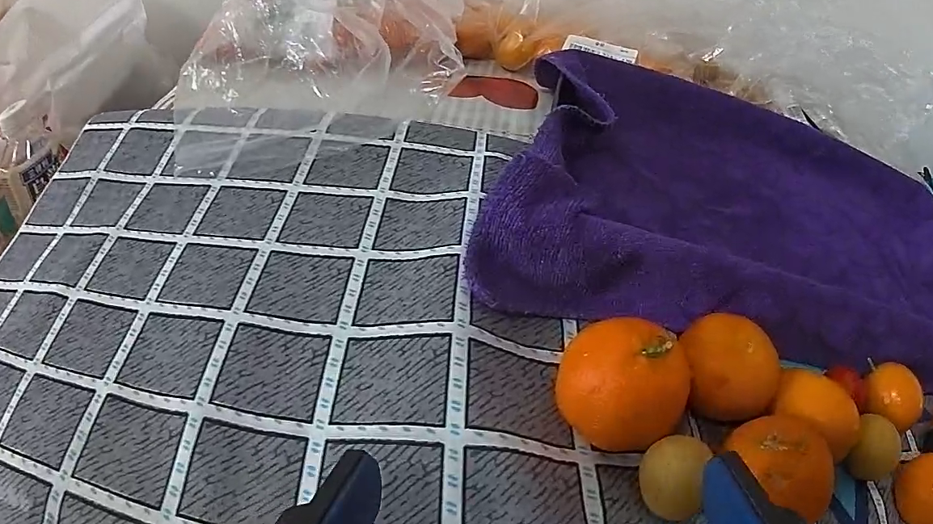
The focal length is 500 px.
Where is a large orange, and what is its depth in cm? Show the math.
Position in the image: (623, 371)
Opposite edges: (555, 384), (690, 384)
Size in pixels = 690 − 555 = 135 px
Physical size ≈ 4.1 cm
Depth = focal length × physical size / size in pixels = 500 × 4.1 / 135 = 15.2 cm
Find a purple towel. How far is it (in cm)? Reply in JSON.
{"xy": [664, 200], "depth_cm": 25.0}
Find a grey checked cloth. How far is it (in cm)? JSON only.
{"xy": [170, 353], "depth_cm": 13.7}
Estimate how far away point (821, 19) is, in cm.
35.0
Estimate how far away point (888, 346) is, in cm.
18.7
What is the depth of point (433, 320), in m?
0.167
